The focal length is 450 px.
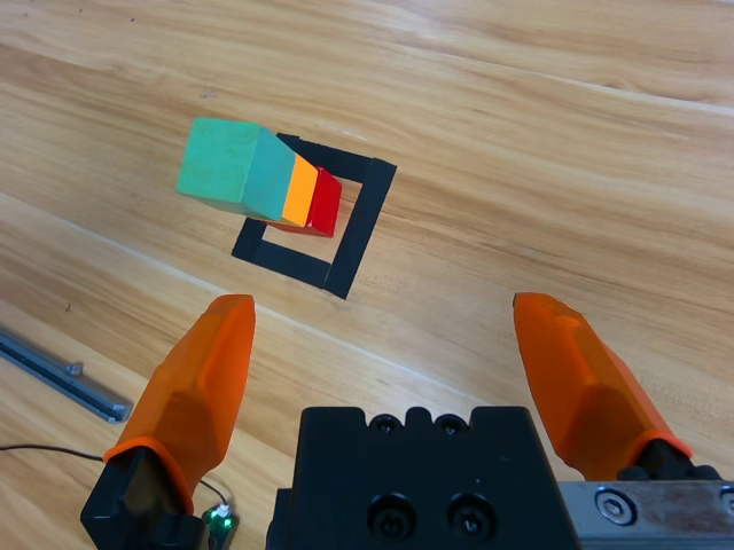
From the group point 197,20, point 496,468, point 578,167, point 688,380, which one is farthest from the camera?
point 197,20

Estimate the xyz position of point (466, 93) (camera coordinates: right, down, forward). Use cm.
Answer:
(6.9, -13.3, 31.2)

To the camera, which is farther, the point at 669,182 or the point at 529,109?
the point at 529,109

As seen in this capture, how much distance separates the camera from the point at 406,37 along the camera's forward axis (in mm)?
329

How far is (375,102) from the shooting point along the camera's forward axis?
1.083 ft

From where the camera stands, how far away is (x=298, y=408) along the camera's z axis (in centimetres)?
32.2

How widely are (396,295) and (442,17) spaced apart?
0.668 feet

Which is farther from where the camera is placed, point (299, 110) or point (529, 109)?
point (299, 110)

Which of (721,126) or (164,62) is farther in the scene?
(164,62)

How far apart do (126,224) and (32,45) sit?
0.23m

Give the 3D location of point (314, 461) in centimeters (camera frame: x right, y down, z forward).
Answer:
(-0.9, 3.0, 7.6)

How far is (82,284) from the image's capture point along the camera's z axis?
1.278ft

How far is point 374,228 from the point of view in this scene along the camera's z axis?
0.32m

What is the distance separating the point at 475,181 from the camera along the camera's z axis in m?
0.30

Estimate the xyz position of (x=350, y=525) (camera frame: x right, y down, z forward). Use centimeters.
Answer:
(-0.2, 3.5, 6.6)

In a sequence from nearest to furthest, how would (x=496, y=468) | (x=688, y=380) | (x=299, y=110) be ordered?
(x=496, y=468) → (x=688, y=380) → (x=299, y=110)

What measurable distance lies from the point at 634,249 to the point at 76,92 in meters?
0.49

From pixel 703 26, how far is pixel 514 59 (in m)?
0.11

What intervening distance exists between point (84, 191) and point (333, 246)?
247 millimetres

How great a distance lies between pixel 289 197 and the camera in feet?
0.84

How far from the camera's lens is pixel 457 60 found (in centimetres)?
31.6

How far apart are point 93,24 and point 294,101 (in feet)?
0.78

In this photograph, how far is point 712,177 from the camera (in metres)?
0.26
